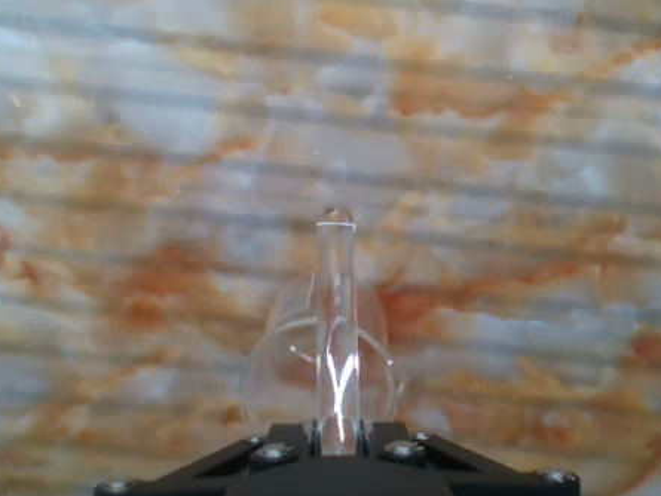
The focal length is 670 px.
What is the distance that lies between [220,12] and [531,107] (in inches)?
8.71

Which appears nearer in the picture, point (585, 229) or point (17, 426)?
point (585, 229)

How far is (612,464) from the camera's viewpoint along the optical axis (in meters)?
0.533

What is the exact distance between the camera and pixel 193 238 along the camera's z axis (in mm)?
498

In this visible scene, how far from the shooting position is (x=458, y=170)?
0.476 m

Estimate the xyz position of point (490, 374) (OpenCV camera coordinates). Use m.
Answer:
(0.124, 0.098, 0.517)

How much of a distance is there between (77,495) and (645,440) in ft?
1.510

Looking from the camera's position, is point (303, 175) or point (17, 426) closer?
point (303, 175)

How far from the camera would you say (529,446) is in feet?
1.744

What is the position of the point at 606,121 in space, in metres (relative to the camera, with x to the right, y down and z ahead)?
(0.192, -0.088, 0.463)

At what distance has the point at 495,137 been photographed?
0.469m

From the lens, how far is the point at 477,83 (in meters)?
0.460

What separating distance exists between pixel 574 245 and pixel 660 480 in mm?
213

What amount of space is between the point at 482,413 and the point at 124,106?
13.89 inches

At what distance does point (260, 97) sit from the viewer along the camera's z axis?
0.468 m

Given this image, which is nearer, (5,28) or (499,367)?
(5,28)

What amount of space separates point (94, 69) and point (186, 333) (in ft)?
0.661

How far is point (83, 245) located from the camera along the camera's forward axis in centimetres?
50.3

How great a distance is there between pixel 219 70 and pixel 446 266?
0.702 feet

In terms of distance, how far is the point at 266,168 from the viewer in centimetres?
48.1

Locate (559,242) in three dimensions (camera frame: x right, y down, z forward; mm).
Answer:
(167, -4, 487)
